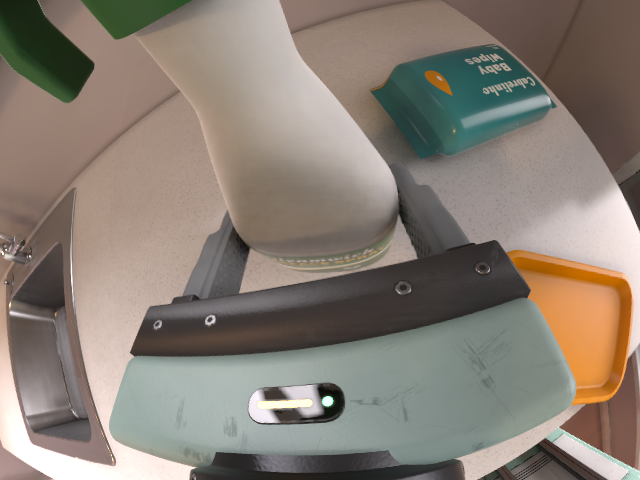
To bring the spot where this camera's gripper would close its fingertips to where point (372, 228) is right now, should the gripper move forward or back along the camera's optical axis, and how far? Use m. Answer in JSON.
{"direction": "back", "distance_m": 0.045}

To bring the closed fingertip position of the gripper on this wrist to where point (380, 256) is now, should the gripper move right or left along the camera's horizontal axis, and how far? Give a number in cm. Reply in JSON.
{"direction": "right", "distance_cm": 3.7}

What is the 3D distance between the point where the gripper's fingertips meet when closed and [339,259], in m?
0.04

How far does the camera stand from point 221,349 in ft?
0.19

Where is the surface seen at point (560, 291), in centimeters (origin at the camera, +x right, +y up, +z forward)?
(22.8, -4.9, 17.8)

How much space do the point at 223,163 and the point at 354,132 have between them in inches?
1.53

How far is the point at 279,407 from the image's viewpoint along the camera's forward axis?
0.140ft

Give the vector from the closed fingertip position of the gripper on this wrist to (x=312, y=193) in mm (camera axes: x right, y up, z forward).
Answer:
(0, -11, -73)

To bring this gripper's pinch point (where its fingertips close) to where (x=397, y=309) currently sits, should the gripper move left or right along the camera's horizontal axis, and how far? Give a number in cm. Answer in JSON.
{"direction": "right", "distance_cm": 1.9}

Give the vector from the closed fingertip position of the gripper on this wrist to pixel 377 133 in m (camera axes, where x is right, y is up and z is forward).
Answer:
(0.061, 0.086, 0.108)

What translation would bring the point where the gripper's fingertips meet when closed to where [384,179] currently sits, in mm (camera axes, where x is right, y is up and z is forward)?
(26, -2, -53)

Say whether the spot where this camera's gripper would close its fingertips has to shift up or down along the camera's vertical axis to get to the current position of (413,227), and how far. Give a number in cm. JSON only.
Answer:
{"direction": "down", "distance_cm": 2.0}

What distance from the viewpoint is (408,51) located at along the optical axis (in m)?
0.29

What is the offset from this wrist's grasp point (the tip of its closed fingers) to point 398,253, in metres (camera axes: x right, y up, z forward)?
(0.069, -0.037, 0.073)

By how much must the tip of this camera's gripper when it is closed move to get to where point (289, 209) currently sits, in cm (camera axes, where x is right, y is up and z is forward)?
(-0.8, -1.5, -6.5)

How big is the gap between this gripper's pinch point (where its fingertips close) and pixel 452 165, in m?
0.16

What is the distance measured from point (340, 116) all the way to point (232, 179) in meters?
0.03

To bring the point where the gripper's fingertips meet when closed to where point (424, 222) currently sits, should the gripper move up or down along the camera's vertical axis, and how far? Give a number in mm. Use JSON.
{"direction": "down", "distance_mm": 18}

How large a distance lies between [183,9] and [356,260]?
128mm

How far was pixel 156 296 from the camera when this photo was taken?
0.856 ft
